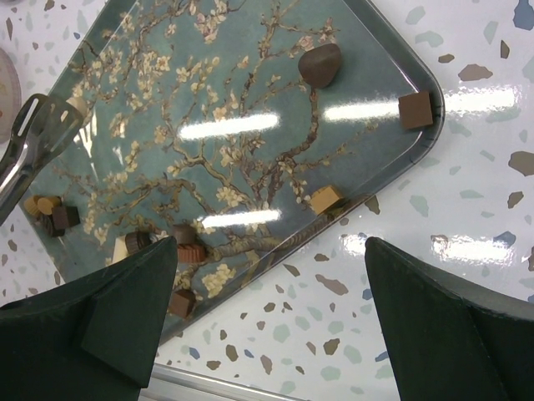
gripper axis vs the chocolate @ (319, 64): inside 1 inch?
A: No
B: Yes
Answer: A
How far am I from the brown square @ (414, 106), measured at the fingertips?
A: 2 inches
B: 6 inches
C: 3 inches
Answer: B
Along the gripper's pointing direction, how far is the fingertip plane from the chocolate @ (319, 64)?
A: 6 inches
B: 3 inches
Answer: A
